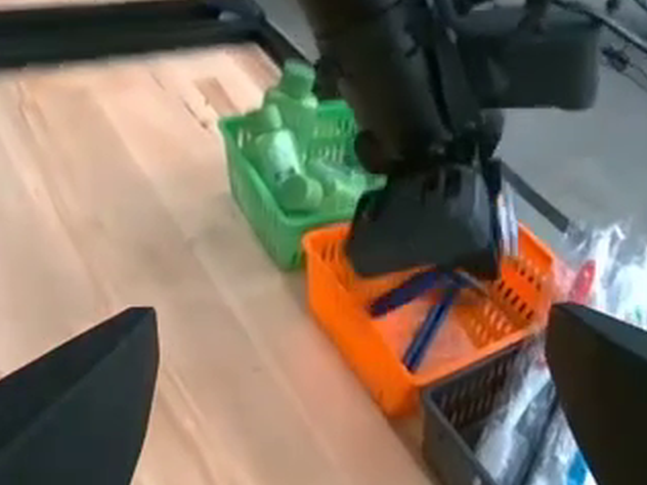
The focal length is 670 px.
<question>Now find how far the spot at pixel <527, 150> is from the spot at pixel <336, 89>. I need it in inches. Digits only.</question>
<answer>83.9</answer>
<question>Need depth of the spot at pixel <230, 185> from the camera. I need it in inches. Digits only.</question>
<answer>19.1</answer>
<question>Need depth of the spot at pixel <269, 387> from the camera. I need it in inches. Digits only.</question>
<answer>14.9</answer>
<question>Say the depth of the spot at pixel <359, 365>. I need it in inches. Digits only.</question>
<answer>15.1</answer>
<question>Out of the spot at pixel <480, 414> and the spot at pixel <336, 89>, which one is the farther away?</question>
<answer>spot at pixel <480, 414></answer>
